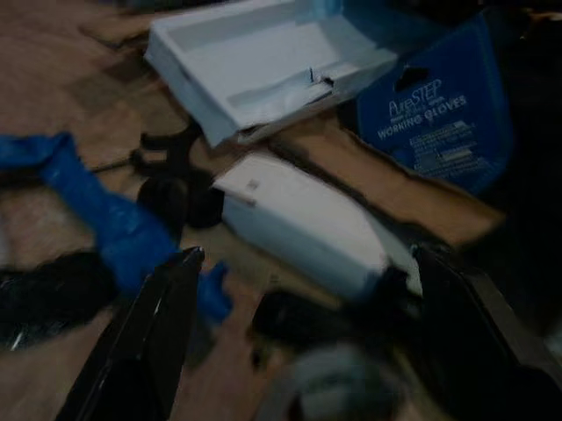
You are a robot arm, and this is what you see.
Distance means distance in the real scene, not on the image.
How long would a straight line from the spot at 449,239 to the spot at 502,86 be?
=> 6.5cm
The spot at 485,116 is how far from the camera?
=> 14.1cm
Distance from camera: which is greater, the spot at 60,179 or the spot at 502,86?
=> the spot at 60,179
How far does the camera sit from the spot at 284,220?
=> 13.7cm
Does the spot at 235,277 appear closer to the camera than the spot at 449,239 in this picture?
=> no
